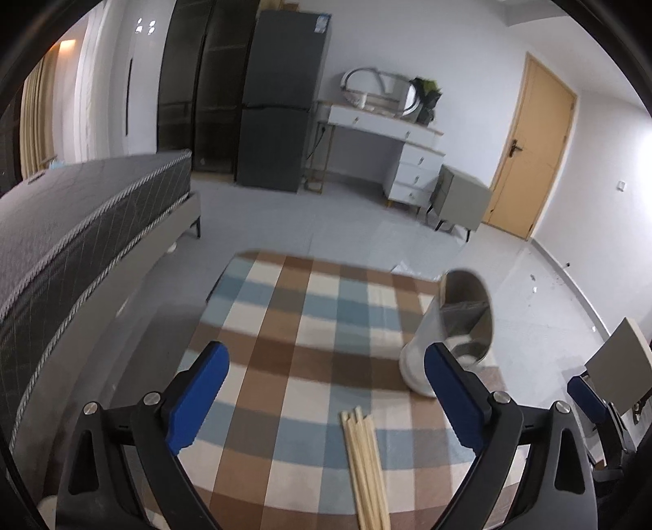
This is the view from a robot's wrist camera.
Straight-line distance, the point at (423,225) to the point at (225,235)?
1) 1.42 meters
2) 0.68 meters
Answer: 1)
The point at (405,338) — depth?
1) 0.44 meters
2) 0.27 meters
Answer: 1)
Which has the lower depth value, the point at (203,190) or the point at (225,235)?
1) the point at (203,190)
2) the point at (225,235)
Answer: 2)
